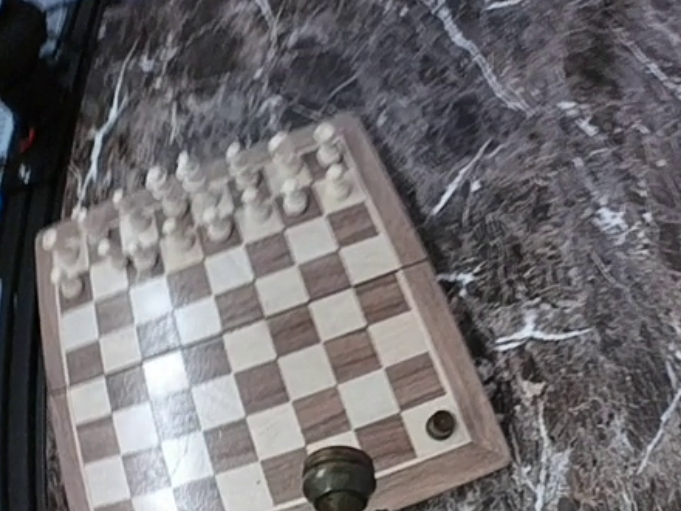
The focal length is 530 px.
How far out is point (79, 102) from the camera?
49.6 centimetres

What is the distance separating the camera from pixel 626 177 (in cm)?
39.4

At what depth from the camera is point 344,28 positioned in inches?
19.54

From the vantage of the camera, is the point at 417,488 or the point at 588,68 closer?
the point at 417,488

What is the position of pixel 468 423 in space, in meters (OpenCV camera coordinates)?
(0.077, 0.101, 0.304)

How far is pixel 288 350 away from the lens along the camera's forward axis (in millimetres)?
335

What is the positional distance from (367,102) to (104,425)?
33.3cm

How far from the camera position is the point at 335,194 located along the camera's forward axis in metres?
0.381

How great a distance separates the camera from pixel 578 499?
0.297m

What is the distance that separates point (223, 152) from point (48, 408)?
0.256 meters

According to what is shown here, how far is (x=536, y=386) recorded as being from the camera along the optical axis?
0.333 m

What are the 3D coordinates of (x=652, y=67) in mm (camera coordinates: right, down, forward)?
(310, -190, 444)

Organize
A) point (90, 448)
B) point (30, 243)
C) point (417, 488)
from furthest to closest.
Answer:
point (30, 243) > point (90, 448) > point (417, 488)

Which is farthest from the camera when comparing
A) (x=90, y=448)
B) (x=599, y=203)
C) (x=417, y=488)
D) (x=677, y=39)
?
(x=677, y=39)

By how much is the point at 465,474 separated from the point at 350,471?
0.722 feet

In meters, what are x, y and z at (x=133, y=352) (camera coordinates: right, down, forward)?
(-0.143, 0.066, 0.344)

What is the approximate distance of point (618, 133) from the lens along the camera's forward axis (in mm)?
413

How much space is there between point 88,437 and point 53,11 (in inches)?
22.20

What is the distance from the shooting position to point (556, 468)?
1.009 feet

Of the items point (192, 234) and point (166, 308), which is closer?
point (166, 308)

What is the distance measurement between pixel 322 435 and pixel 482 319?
136 mm

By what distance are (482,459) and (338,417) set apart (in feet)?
0.300

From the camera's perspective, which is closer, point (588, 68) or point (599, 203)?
point (599, 203)
